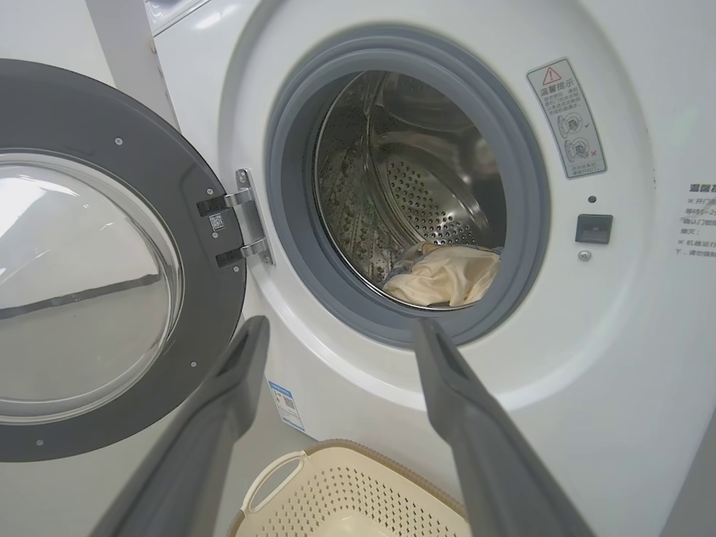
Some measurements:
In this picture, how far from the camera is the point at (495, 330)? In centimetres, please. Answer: about 36.2cm
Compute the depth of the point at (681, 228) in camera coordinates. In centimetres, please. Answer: about 23.4cm
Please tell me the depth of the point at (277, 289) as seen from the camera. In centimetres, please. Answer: about 54.5cm
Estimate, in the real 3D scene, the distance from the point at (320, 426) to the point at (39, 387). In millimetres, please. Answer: about 410mm
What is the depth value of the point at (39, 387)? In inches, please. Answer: about 14.8in
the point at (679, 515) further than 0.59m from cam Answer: no
